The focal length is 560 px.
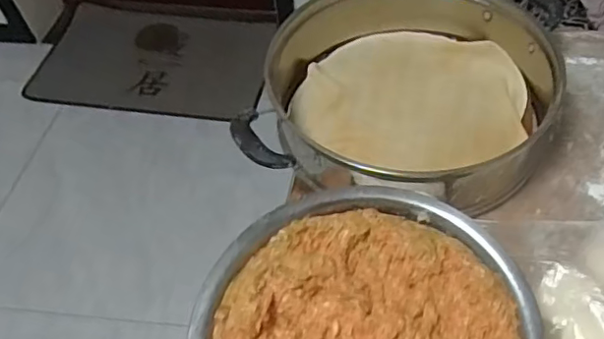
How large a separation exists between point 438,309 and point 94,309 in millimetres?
1223

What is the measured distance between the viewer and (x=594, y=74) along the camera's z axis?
714 millimetres

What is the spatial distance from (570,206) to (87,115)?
1.590 m

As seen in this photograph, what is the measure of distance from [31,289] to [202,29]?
40.64 inches

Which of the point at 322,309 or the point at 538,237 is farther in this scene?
the point at 538,237

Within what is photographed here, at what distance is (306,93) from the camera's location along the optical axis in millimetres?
720

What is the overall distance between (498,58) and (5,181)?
1.515 meters

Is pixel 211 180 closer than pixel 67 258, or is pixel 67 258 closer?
pixel 67 258

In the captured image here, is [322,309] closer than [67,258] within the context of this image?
Yes

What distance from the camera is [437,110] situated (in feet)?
2.260

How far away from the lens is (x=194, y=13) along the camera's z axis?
2159 mm

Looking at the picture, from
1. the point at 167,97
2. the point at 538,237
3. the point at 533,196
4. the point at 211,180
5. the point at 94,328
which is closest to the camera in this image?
the point at 538,237

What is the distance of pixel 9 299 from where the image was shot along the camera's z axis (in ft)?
5.046

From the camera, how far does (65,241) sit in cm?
158.7

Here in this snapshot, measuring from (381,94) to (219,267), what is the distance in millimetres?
348

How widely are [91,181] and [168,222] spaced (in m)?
0.240

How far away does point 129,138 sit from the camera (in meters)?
1.757

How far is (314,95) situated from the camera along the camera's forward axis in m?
0.714

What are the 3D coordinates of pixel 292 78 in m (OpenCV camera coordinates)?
(-0.008, -0.117, 0.742)

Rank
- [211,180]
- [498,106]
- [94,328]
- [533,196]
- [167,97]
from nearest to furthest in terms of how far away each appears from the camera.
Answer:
[533,196] < [498,106] < [94,328] < [211,180] < [167,97]

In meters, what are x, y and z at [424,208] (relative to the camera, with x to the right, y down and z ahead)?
(0.110, 0.035, 0.491)

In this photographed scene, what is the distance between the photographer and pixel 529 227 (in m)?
0.535

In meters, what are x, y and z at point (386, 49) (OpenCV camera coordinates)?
(0.115, -0.161, 0.758)
